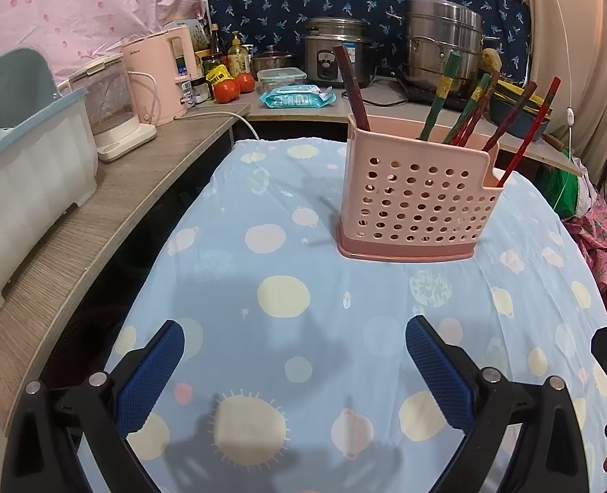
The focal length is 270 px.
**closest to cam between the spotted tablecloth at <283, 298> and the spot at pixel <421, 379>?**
The spot at pixel <421, 379> is closer.

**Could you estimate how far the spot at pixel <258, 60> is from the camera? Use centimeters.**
Maybe 90.3 cm.

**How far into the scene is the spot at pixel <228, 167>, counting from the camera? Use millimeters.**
It's about 460 mm away.

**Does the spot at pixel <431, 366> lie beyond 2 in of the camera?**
yes

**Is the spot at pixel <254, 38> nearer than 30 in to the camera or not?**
no

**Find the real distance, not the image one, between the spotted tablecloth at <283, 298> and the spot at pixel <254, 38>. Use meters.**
Estimated: 1.229 m.

